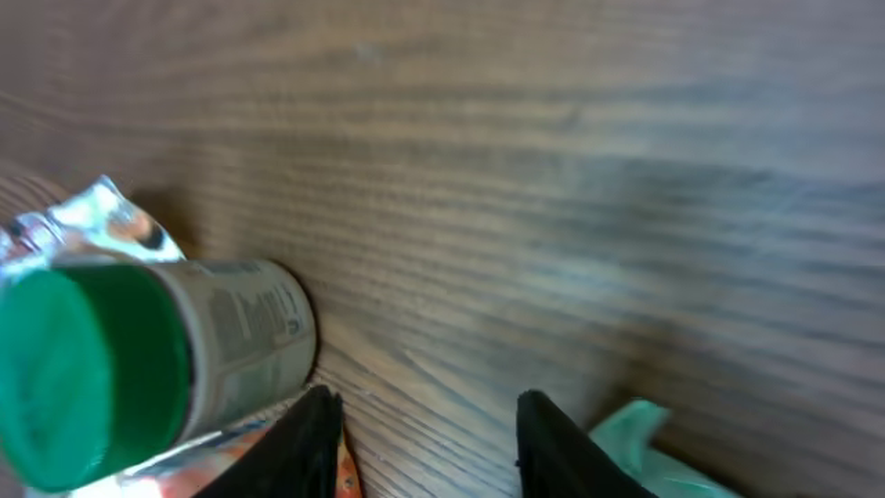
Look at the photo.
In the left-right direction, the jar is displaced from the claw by eight centimetres left.
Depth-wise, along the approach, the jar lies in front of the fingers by three centimetres.
